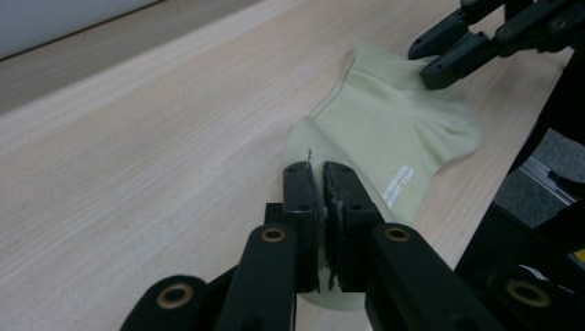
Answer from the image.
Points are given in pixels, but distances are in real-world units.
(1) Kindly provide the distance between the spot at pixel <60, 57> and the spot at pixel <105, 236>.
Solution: 108 mm
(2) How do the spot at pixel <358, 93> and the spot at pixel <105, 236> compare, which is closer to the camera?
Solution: the spot at pixel <105, 236>
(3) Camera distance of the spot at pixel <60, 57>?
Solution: 163 mm
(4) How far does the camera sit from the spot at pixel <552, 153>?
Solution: 1162 mm
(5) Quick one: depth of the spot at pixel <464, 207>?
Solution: 176 mm
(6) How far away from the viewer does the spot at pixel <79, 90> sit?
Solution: 157 mm
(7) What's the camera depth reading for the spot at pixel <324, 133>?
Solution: 176 mm
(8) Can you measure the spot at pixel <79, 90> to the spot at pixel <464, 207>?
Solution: 225 mm
